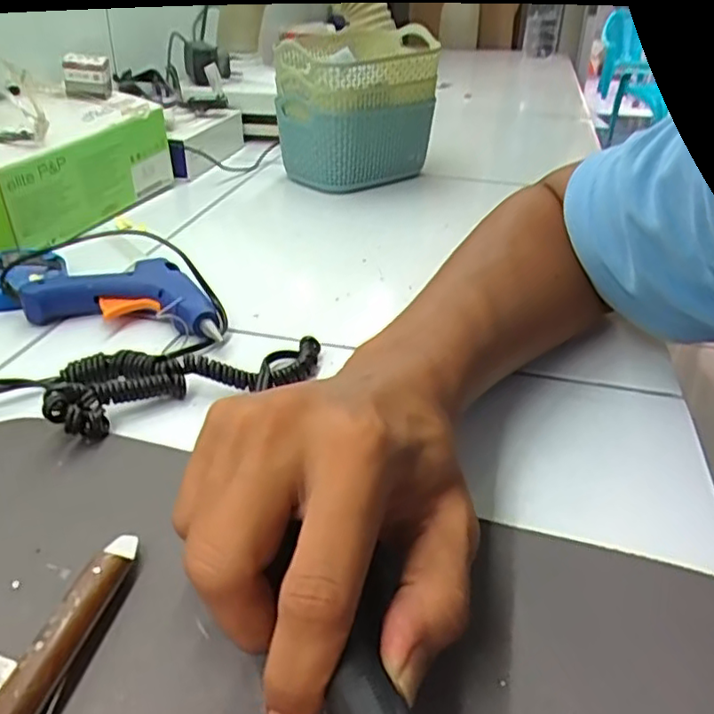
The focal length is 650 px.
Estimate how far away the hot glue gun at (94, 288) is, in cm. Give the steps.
Edge pixels: (17, 291), (216, 308)
Physical size ≈ 13.7 cm
Size in pixels = √((216 - 17)² + (308 - 291)²) = 200 px
Depth = focal length × physical size / size in pixels = 650 × 13.7 / 200 = 44.5 cm
